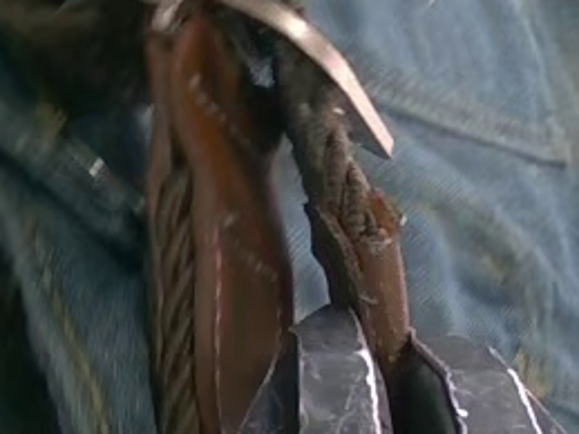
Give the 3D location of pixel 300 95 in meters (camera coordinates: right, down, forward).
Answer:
(0.001, -0.015, 0.107)

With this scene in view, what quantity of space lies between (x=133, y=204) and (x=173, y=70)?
0.076 ft

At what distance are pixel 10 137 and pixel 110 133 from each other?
1.3cm

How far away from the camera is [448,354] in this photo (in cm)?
8.9

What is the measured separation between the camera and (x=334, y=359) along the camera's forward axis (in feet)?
0.280

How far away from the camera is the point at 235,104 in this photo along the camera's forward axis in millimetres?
107

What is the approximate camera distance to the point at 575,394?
0.236 metres

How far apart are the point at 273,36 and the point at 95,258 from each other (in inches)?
1.47

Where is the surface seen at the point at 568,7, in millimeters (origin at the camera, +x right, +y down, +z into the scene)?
(109, -81, 338)

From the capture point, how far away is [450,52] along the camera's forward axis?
0.255 meters

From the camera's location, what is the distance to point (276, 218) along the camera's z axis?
0.108m

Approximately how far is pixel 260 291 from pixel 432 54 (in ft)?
0.522

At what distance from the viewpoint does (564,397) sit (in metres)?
0.231

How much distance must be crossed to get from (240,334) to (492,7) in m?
0.222

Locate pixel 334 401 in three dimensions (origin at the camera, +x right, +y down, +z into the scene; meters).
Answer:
(0.004, 0.016, 0.075)

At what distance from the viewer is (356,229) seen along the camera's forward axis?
103mm

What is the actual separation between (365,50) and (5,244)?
126 mm

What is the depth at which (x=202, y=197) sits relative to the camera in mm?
101
